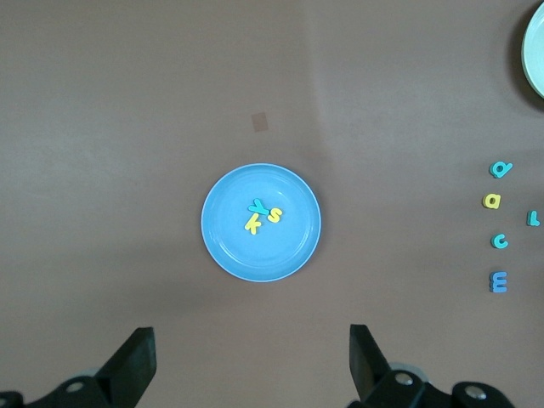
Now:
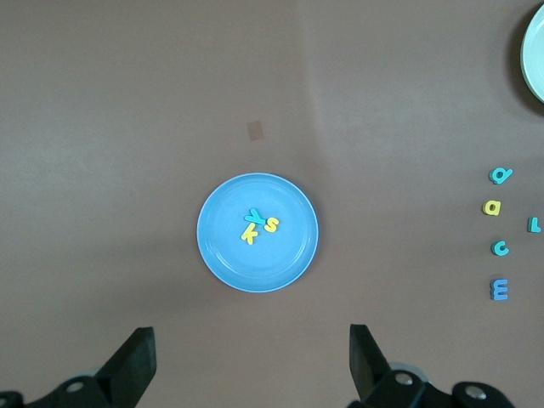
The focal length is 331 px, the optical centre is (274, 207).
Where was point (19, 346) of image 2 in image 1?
[23, 333]
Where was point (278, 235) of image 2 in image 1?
[281, 225]
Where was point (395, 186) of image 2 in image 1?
[397, 179]
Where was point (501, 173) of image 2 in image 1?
[501, 167]
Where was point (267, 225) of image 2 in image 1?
[270, 216]
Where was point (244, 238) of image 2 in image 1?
[247, 228]
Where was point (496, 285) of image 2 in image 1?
[496, 277]
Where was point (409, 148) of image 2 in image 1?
[411, 141]
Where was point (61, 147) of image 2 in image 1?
[68, 136]
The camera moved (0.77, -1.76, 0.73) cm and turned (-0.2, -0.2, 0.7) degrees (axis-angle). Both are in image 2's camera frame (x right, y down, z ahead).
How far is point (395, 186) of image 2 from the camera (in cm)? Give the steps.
Match in image 1: (397, 179)
Lens distortion: small
With the camera's turn undone = (397, 179) rotated by (0.2, 0.2, -0.7) degrees = (398, 176)
Shift in y = 176 - 186 = -10 px
Pixels from centre = 176 - 207 = -31 px
Depth = (focal length · move down - pixels from centre · move ahead) / shift = (331 · (-1.76) - (-31) · 0.73) / (-10) = (-582.56 - (-22.63)) / (-10) = -559.93 / (-10) = 56.0 cm
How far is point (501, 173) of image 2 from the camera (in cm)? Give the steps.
Match in image 1: (501, 167)
Lens distortion: small
With the camera's turn undone = (501, 167) rotated by (0.2, 0.2, -0.7) degrees = (502, 163)
Shift in y = 163 - 173 = -10 px
Pixels from centre = 163 - 207 = -44 px
Depth = (focal length · move down - pixels from centre · move ahead) / shift = (331 · (-1.76) - (-44) · 0.73) / (-10) = (-582.56 - (-32.12)) / (-10) = -550.44 / (-10) = 55.0 cm
